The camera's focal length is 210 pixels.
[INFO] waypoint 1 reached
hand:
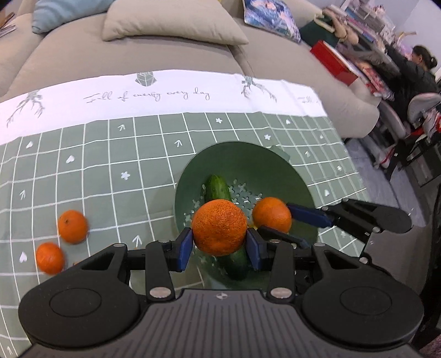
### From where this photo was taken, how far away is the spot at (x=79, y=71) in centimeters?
35.3 cm.

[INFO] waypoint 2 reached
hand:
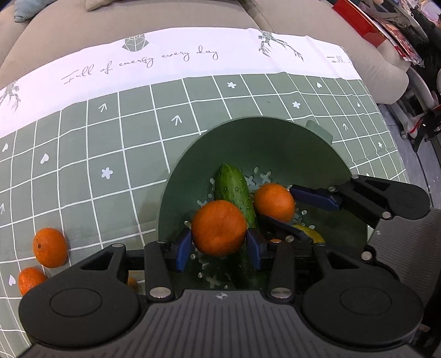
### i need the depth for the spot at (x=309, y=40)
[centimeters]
39.5 cm.

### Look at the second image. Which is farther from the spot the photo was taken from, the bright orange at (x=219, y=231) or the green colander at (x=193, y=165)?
The green colander.

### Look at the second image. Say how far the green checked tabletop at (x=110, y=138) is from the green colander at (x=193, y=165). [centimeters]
13.2 cm.

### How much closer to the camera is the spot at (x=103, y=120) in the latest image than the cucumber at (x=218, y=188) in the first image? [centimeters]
6.0 cm.

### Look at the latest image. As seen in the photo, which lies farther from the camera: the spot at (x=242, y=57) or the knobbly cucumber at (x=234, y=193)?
The spot at (x=242, y=57).

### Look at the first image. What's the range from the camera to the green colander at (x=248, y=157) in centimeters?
30.0 cm.

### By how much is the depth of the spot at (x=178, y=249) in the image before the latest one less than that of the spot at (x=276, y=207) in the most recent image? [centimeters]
8.7 cm.

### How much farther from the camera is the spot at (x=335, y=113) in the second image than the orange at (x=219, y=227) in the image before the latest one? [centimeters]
18.2 cm.

